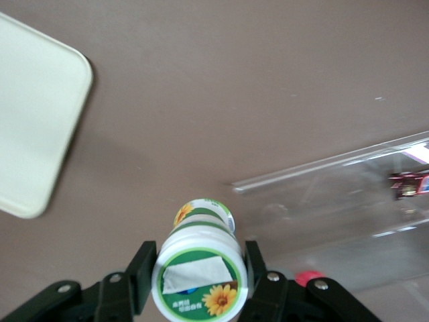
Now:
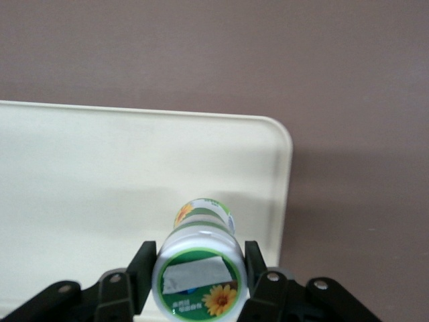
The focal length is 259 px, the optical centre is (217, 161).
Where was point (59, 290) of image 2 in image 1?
on the gripper
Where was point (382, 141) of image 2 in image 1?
[162, 106]
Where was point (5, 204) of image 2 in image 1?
out of view
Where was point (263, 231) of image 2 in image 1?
[60, 141]
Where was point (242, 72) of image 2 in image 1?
[77, 16]
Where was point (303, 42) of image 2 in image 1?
[126, 12]
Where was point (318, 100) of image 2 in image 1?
[126, 59]
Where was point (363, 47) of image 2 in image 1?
[166, 33]
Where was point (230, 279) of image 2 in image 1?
moved
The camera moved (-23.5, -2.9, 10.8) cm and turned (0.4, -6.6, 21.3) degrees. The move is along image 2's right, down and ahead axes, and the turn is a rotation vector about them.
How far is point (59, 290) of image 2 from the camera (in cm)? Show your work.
In image 1: it moves with the camera, so can't triangulate
Estimated depth ≈ 9.7 cm
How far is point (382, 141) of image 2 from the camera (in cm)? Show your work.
In image 1: (162, 106)
Lens distortion: small
Without the rotation = (162, 106) rotated by (-0.4, 6.6, -21.3) degrees = (177, 127)
Shift in x = 177 − 382 = -205 px
Pixels from centre = 177 − 217 = -40 px
Depth = (focal length × move right − pixels from centre × move ahead) ÷ shift = (259 × (-23.5) − (-40) × 10.8) ÷ (-205) = (-6086.5 − (-432)) ÷ (-205) = -5654.5 ÷ (-205) = 27.6 cm
